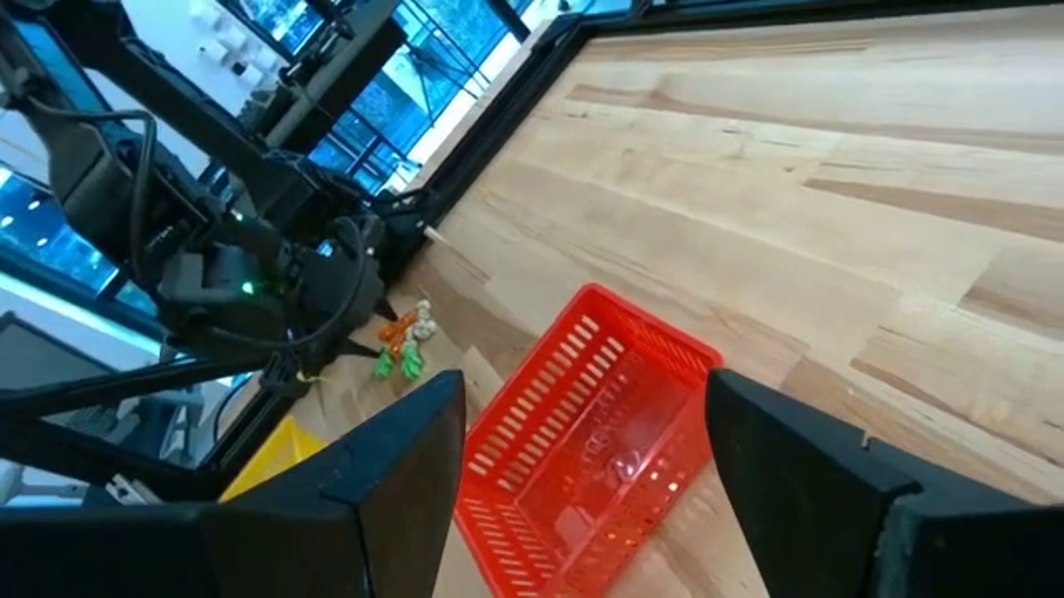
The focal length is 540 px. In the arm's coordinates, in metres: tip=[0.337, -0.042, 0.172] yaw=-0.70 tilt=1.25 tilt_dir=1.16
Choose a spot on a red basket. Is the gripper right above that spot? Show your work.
Red basket: pixel (586, 442)
Where the gripper would land: (869, 596)
Gap right in the picture ≈ -0.122 m
Gap up in the picture ≈ 0.108 m
Picture right, in the arm's axes = (cos(yaw), sin(yaw)) = (cos(-0.70), sin(-0.70)) = (0.765, -0.644)
Picture up, in the arm's axes = (-sin(yaw), cos(yaw)) = (0.644, 0.765)
Move = gap right · picture right + gap up · picture up = -0.122 · (0.765, -0.644) + 0.108 · (0.644, 0.765) = (-0.024, 0.161) m
Target = tip + move = (0.337, -0.042) + (-0.024, 0.161) = (0.313, 0.119) m
Distance to move = √((-0.024)² + 0.161²) = 0.163 m
Lined up (within 0.02 m)? 0.163 ≥ 0.02, so no
